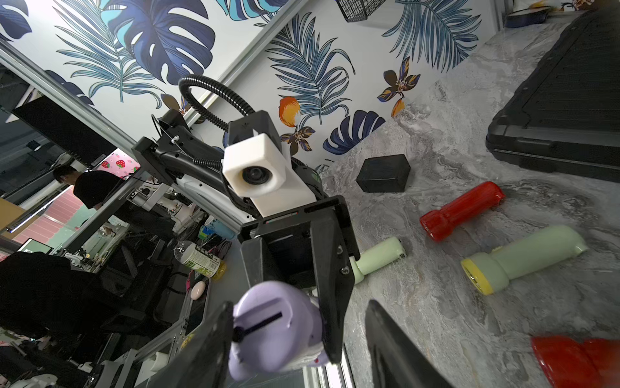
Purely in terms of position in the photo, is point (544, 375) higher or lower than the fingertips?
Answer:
Point (544, 375) is lower in the photo.
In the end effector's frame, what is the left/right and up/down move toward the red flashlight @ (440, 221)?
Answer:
You'd move 23.0 cm right and 11.6 cm down.
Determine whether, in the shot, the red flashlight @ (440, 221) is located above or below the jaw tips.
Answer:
In the shot, the red flashlight @ (440, 221) is above the jaw tips.
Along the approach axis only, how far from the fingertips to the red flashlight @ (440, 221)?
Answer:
Roughly 24.0 cm.
